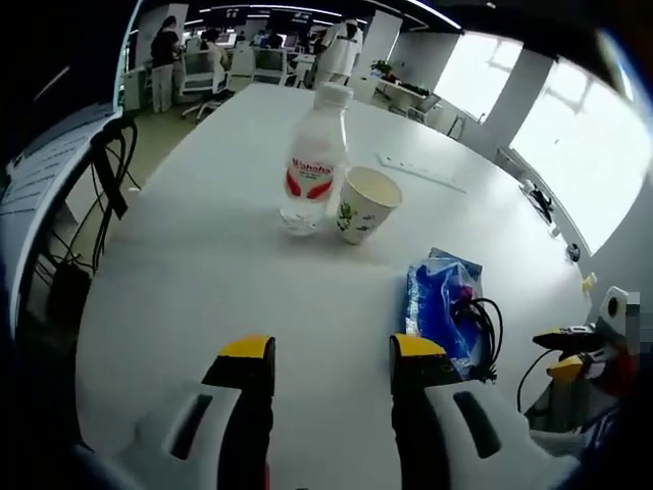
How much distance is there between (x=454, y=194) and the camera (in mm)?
480

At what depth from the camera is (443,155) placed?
26.36 inches

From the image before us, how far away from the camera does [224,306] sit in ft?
0.610

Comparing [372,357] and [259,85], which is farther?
[259,85]

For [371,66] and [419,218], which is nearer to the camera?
[419,218]

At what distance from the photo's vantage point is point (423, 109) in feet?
7.815

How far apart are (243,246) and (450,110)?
392.5 centimetres

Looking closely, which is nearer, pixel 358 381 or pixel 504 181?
pixel 358 381

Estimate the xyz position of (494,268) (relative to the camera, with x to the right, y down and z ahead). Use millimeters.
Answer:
(326, 52, 344)

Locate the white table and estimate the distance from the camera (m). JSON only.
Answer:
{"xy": [224, 265], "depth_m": 0.212}

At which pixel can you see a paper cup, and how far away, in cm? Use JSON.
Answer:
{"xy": [364, 203], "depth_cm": 22.1}

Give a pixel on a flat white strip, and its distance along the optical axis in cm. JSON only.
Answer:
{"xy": [420, 174], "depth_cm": 48.5}

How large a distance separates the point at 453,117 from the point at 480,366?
3.742m

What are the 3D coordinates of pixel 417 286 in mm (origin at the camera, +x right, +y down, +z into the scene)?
(100, 51, 237)

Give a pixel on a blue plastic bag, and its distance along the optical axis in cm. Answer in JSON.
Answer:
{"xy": [442, 303], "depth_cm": 21.7}

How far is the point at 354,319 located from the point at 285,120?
0.493 metres

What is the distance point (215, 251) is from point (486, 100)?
3793mm

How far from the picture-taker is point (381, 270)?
0.872 ft

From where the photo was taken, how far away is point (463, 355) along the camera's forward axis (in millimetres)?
165

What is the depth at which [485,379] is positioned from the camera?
17.9cm

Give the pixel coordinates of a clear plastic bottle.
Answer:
(310,155)

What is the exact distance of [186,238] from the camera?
8.48 inches
